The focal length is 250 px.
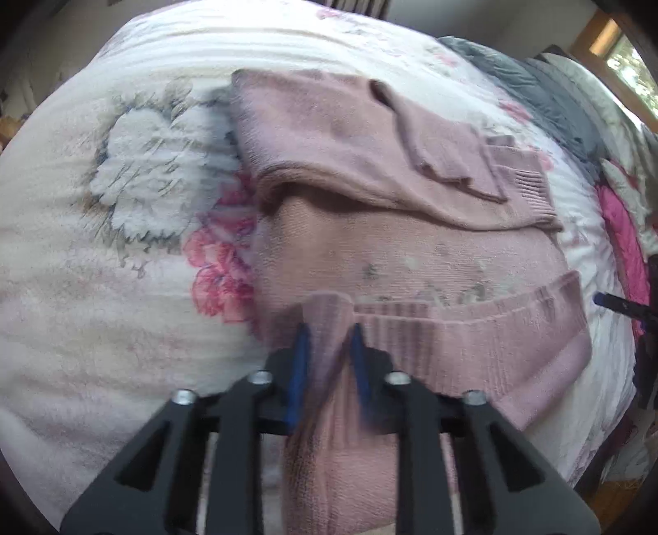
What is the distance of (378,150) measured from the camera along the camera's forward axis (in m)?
0.187

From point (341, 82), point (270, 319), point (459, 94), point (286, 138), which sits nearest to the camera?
point (270, 319)

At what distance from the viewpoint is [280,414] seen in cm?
6.7

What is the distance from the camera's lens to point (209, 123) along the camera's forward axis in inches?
6.77

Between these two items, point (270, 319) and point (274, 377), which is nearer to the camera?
point (274, 377)

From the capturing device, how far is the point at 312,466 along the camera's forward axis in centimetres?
9.7

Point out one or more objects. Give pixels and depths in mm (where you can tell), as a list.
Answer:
- bright pink quilt [620, 230]
- floral bedspread [123, 288]: 112 mm
- pink knit sweater [411, 255]: 177 mm

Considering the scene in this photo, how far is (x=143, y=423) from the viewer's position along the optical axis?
0.090 metres

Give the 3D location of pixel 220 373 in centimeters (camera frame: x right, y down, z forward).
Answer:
(-5.9, 5.5, 11.9)

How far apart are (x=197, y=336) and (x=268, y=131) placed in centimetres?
14.0

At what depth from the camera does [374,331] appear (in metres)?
0.142

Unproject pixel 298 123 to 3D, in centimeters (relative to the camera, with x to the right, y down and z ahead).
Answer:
(-2.5, -11.2, 16.9)

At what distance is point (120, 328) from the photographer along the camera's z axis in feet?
0.342

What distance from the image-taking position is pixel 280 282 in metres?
0.136

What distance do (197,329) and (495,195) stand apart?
32.9 centimetres

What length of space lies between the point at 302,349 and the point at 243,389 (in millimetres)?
33

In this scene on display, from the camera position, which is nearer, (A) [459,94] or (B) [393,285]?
(B) [393,285]

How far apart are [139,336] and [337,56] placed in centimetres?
41.1
